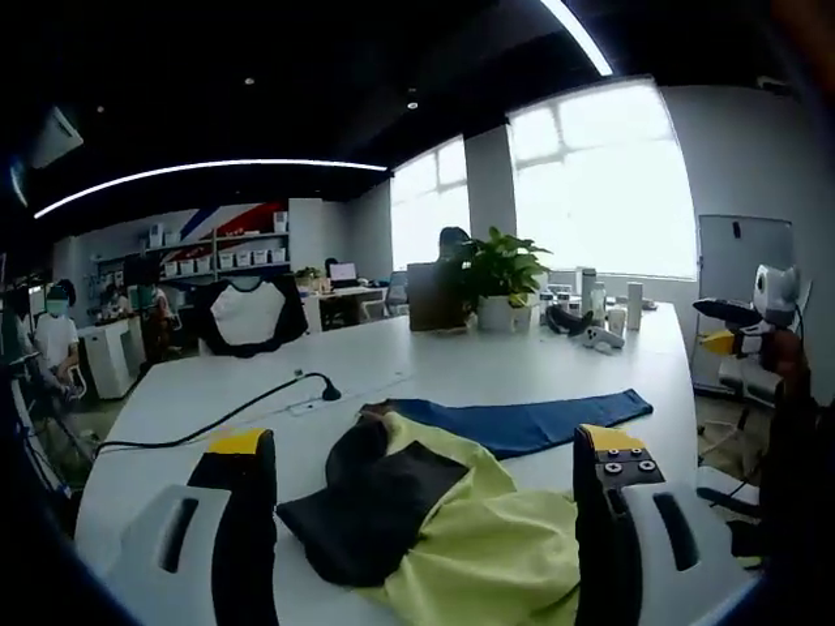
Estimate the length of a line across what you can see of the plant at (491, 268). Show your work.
Actual span ≈ 34.0 cm
Endpoints: (446, 272), (540, 264)
Apparent span = √((540 − 446)² + (272 − 264)²) = 94 px
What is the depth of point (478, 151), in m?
2.753
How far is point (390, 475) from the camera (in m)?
0.259
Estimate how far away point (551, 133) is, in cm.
206.5
